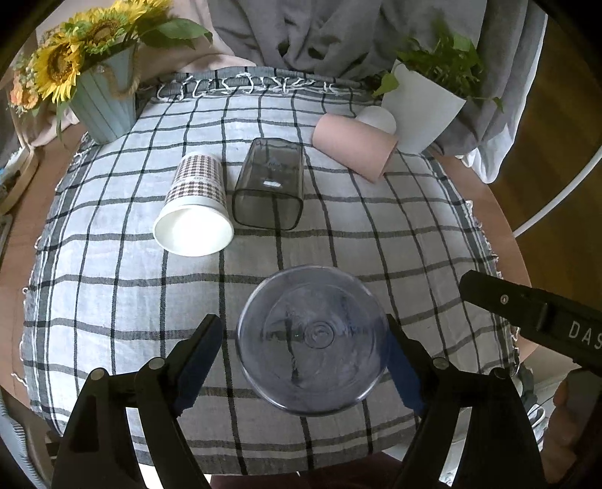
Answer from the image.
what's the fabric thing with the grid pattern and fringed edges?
a tablecloth

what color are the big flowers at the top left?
yellow

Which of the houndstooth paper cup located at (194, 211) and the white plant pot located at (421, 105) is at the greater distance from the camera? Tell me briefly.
The white plant pot, it's more distant.

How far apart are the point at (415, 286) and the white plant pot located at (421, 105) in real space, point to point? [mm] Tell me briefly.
Around 280 mm, point to point.

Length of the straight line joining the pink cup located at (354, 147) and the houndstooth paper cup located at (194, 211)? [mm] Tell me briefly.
Approximately 209 mm.

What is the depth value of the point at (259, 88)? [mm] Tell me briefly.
372 mm.

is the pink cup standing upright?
No, it's lying on its side.

